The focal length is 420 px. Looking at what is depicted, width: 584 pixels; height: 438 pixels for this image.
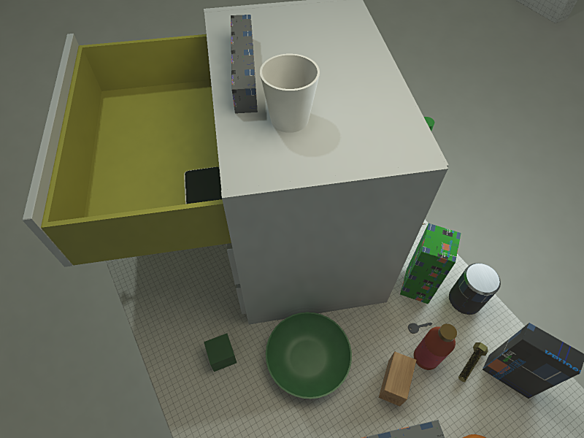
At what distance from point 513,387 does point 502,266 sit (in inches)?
46.72

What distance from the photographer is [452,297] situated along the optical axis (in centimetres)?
93.1

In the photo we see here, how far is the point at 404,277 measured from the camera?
0.989 metres

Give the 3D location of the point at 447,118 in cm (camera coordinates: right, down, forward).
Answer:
(91.2, -59.0, 246.8)

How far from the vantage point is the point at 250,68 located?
2.096 feet

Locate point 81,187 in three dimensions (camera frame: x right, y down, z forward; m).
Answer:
(-0.358, -0.054, 0.713)

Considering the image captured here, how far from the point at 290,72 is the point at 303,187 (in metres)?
0.178

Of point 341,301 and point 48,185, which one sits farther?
point 341,301

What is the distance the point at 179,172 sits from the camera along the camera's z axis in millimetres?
766

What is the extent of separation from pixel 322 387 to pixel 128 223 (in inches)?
19.52

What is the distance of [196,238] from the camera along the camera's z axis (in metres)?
0.655

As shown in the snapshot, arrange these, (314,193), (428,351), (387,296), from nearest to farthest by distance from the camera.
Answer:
(314,193), (428,351), (387,296)

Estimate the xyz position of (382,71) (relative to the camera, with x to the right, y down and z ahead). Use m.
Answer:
(0.154, -0.249, 0.711)

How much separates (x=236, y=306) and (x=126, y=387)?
931mm

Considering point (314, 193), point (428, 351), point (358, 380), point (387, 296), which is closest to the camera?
point (314, 193)

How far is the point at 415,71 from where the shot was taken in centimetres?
272.4

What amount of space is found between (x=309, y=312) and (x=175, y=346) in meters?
0.295

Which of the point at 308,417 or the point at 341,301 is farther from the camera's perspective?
the point at 341,301

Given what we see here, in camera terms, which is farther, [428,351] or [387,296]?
[387,296]

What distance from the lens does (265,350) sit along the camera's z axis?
887mm

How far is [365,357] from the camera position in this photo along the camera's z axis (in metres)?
0.880

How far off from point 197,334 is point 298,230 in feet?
1.339

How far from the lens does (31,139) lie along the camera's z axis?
7.702 feet
